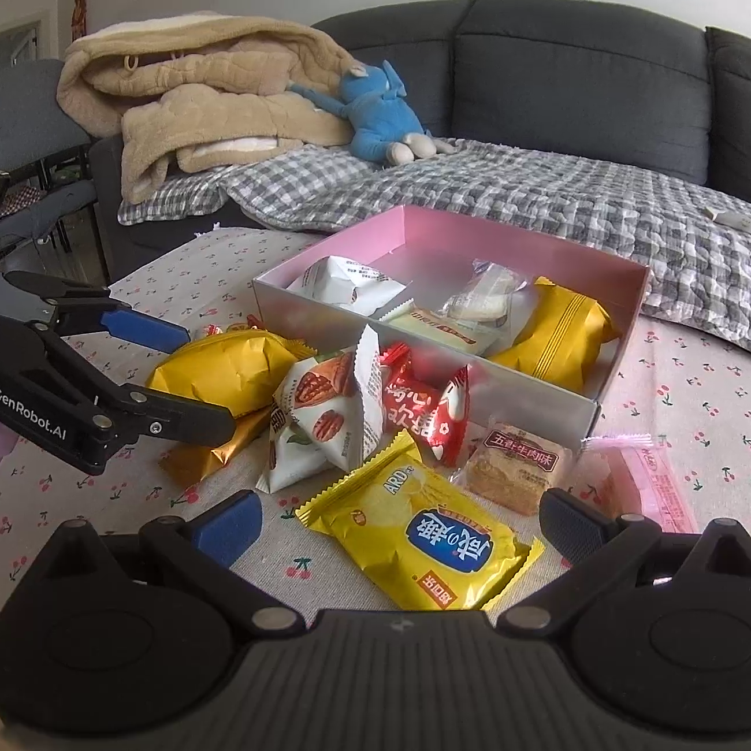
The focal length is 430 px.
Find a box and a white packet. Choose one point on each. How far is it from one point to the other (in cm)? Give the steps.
Box: pixel (427, 249), depth ≈ 41.7 cm
White packet: pixel (341, 282), depth ≈ 27.5 cm
Offset in the image plane ≈ 9.8 cm
Depth offset = 41.7 − 27.5 = 14.2 cm
Straight-line distance = √(offset in the image plane² + depth offset²) = √(9.8² + 14.2²) = 17.3 cm
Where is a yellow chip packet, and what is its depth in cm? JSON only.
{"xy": [408, 528], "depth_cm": 16.2}
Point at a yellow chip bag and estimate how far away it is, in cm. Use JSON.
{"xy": [235, 371], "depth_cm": 21.7}
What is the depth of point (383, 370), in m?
0.23
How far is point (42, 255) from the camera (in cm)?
175.7
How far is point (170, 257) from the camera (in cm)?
49.1
